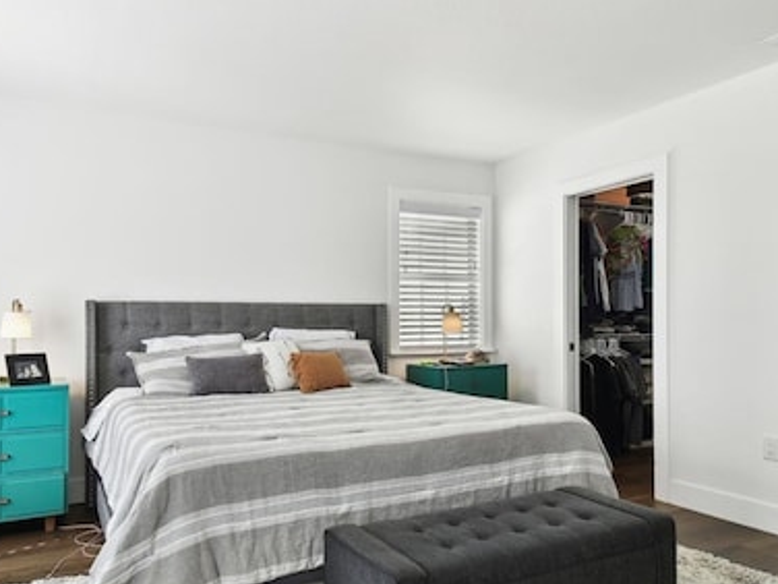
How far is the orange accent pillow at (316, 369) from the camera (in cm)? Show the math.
Opposite edges: (291, 373), (347, 373)
True size ≈ 34.2 cm
Size in pixels = 347 - 291 = 56 px
Focal length ≈ 600 px
Distance from the camera = focal length * true size / size in pixels = 600 * 34.2 / 56 = 366.4 cm
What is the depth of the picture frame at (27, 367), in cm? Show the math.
Opposite edges: (6, 369), (49, 369)
True size ≈ 24.6 cm
Size in pixels = 49 - 6 = 43 px
Distance from the camera = focal length * true size / size in pixels = 600 * 24.6 / 43 = 343.3 cm
